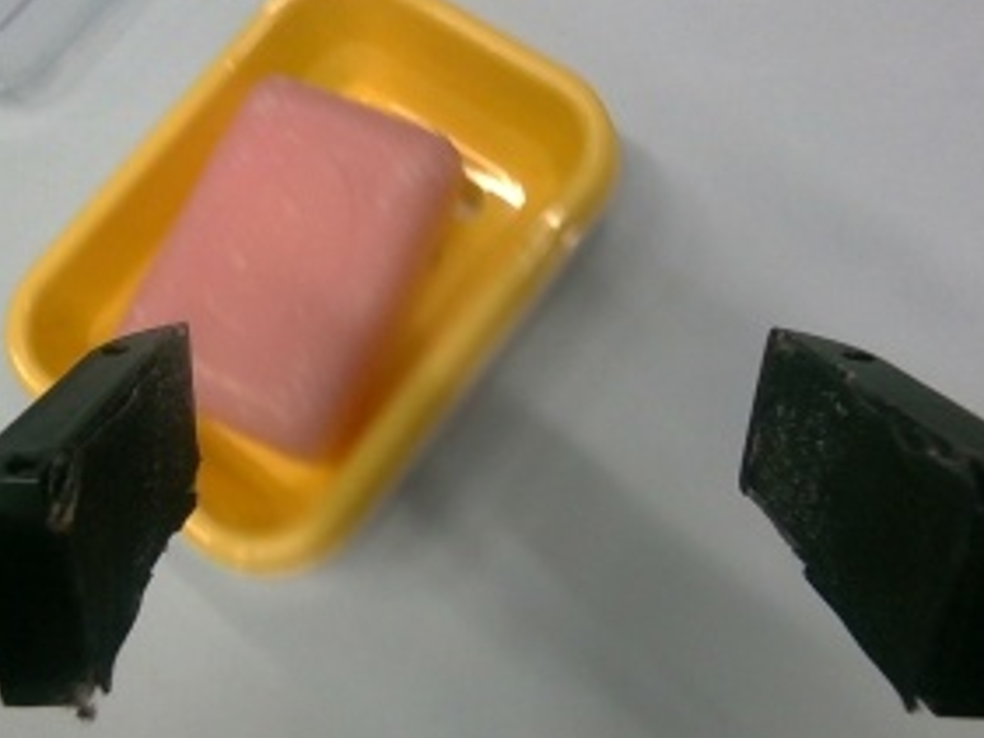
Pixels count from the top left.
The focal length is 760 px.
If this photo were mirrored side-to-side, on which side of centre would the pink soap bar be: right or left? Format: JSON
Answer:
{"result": "right"}
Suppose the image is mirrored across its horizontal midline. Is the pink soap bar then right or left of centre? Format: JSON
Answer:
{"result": "left"}
